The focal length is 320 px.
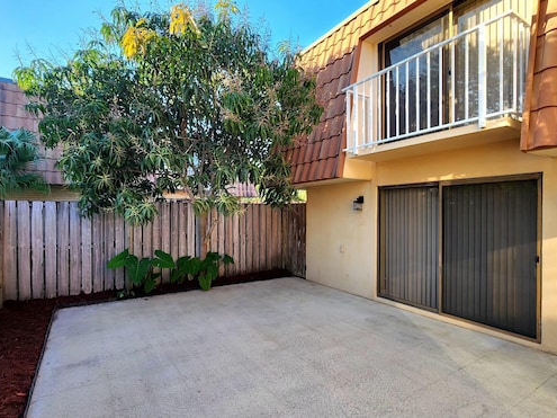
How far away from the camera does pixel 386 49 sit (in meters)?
5.80

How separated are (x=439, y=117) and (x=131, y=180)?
5.02 m

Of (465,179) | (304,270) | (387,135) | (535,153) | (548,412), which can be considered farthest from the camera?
(304,270)

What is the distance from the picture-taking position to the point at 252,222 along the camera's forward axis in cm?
796

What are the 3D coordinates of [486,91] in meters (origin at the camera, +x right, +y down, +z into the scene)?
(2.56, -1.45, 4.09)

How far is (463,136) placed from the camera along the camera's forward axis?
4.06 meters

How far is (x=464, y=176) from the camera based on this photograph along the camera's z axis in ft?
15.1

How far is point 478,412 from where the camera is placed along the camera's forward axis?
2.60 m

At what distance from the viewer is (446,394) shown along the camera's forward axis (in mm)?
2840

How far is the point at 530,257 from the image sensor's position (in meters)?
4.02

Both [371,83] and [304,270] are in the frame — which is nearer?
[371,83]

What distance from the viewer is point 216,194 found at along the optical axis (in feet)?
18.7

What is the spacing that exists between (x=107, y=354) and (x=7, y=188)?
11.7ft

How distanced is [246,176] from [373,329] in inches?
121

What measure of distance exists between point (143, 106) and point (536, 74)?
5093 millimetres

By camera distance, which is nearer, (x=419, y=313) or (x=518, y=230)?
(x=518, y=230)

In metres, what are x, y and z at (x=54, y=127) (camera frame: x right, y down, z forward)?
(-3.55, -1.28, 4.79)

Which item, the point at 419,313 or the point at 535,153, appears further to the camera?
the point at 419,313

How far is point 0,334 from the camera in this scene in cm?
385

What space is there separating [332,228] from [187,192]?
10.3ft

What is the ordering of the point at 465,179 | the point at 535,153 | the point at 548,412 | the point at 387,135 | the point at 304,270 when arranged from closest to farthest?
the point at 548,412 → the point at 535,153 → the point at 465,179 → the point at 387,135 → the point at 304,270

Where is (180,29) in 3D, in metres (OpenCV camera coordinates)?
(-1.51, -2.74, 4.77)

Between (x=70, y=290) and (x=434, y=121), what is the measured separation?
6.92 metres
